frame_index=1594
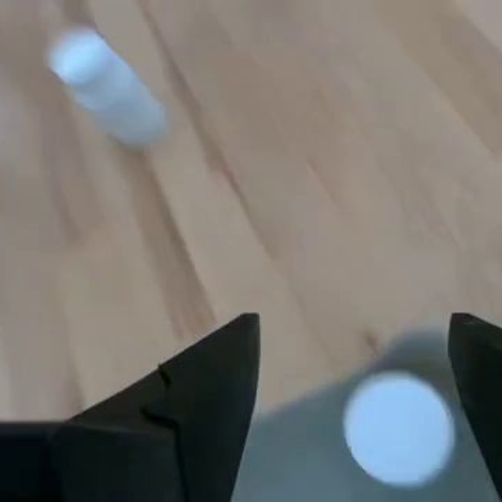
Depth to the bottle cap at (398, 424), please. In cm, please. Approx. 15.4 centimetres
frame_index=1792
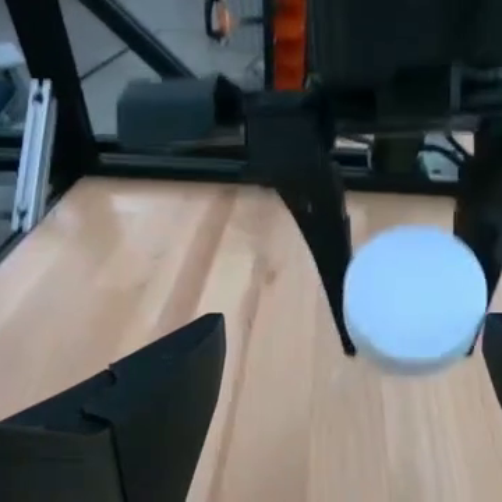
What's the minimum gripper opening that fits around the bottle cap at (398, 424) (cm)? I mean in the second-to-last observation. Approx. 3.9 centimetres
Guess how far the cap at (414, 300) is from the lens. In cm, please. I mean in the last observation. Approx. 11.1 centimetres
